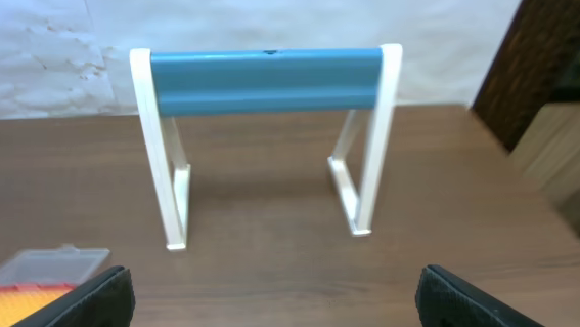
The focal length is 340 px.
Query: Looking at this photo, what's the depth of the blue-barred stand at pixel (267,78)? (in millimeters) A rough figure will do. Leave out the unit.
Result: 379
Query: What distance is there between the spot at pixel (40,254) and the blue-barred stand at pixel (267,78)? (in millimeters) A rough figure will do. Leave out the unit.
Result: 420
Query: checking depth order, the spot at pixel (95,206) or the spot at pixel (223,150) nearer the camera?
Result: spot at pixel (95,206)
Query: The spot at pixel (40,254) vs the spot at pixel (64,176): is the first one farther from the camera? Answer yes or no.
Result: no
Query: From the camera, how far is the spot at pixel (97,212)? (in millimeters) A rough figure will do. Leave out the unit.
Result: 527
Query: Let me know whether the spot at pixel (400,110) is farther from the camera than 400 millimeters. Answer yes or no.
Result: yes
